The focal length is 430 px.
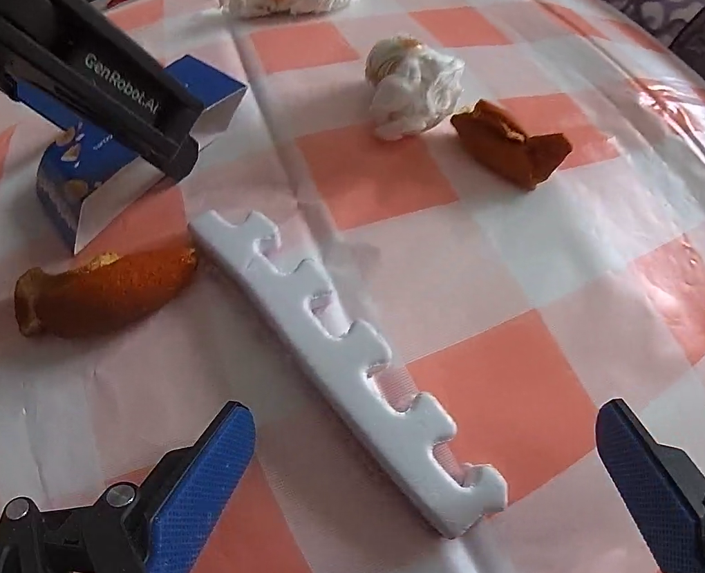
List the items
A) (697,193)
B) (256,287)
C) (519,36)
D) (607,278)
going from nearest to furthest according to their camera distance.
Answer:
1. (256,287)
2. (607,278)
3. (697,193)
4. (519,36)

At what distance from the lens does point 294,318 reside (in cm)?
12.9

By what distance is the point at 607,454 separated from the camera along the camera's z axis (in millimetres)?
93

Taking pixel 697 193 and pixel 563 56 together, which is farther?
pixel 563 56

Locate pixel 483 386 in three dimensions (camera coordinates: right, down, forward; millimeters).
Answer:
(42, 33, 133)

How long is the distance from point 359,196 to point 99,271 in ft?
0.340

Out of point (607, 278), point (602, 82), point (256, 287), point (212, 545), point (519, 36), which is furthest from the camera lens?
point (519, 36)

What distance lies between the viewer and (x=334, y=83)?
0.206 m

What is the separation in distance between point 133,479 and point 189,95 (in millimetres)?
119

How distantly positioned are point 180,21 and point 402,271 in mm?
248

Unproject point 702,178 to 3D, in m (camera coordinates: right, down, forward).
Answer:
(0.205, -0.067, 0.185)

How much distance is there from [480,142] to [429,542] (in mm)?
160

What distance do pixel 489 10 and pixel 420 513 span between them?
327 mm

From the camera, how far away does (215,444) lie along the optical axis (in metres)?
0.095

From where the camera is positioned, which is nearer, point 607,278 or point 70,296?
point 70,296

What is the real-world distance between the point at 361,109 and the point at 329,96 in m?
0.019

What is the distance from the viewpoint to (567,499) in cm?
11.3

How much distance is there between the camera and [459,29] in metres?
0.246

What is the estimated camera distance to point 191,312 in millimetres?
142

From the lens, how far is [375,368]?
0.410ft

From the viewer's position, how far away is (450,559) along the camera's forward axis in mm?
105

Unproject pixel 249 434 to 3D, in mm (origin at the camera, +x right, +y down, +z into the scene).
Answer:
(-31, 41, 114)

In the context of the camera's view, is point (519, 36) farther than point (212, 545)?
Yes
